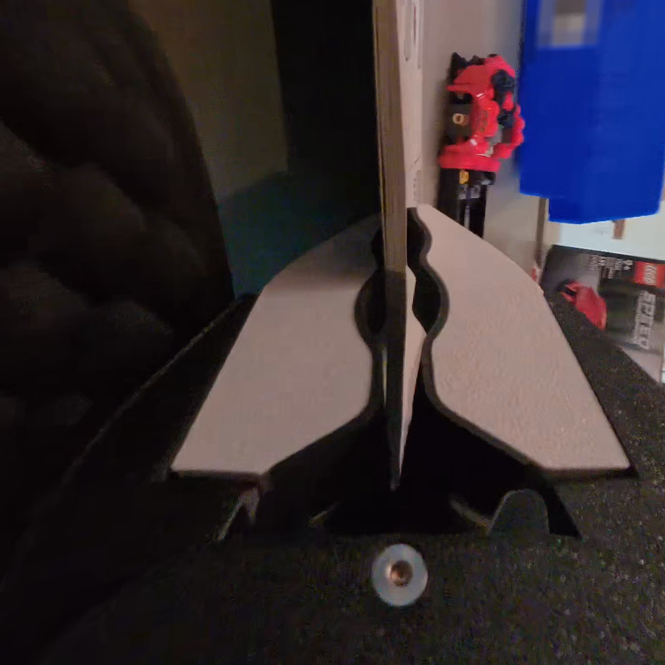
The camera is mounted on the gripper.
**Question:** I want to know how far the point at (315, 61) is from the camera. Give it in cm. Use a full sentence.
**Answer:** The point at (315, 61) is at a depth of 13.2 centimetres.

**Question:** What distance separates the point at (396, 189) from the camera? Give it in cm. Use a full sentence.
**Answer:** The point at (396, 189) is at a depth of 9.1 centimetres.

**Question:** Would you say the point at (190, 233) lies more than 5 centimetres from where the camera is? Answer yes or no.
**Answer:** Yes

